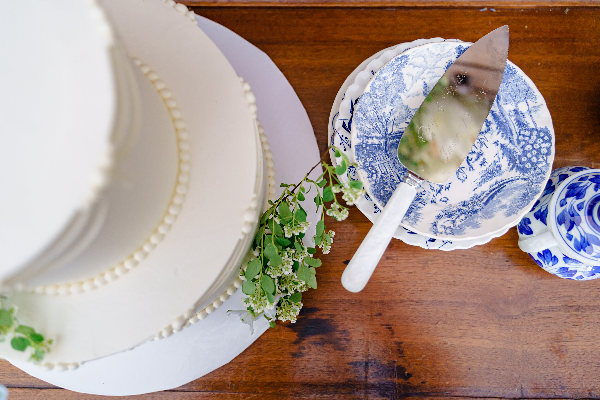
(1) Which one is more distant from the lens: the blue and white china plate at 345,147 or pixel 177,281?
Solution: the blue and white china plate at 345,147
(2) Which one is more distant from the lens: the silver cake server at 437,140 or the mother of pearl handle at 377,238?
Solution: the silver cake server
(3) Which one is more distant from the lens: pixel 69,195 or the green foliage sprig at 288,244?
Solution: the green foliage sprig at 288,244
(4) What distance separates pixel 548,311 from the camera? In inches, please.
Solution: 16.6 in
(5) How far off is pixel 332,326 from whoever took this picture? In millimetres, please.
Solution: 415 mm
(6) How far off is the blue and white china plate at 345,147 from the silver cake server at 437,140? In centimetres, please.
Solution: 8.6 cm
